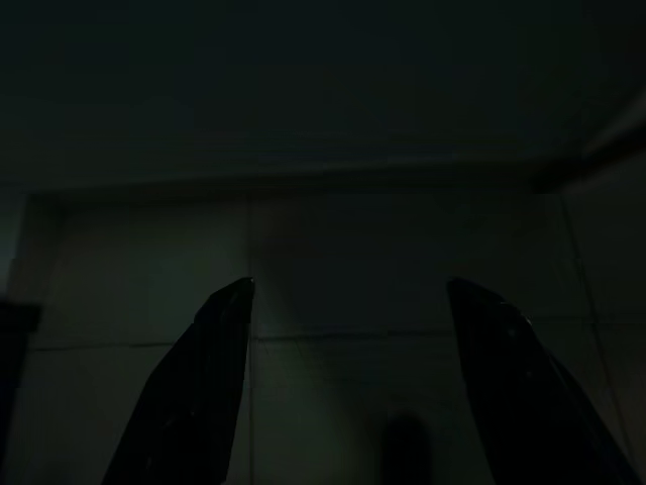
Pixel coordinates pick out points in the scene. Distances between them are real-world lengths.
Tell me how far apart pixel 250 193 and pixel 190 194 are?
11.5 centimetres

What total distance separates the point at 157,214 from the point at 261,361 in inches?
14.45

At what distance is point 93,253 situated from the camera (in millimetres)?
787

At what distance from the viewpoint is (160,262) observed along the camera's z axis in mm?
774

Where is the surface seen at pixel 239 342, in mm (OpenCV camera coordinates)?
(-20, 24, 98)

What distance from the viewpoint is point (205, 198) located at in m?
0.787

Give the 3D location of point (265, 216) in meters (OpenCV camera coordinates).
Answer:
(-0.113, -0.050, 0.790)

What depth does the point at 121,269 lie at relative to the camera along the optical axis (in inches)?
30.47

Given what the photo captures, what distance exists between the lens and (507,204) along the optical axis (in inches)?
31.07

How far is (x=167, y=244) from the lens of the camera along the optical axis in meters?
0.786

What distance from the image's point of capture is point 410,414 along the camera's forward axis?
626 mm

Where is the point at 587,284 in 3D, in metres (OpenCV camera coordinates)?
(0.476, 0.076, 0.718)

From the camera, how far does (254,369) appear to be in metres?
0.671

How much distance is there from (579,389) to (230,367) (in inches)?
2.67

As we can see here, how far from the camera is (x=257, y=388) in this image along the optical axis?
25.85 inches
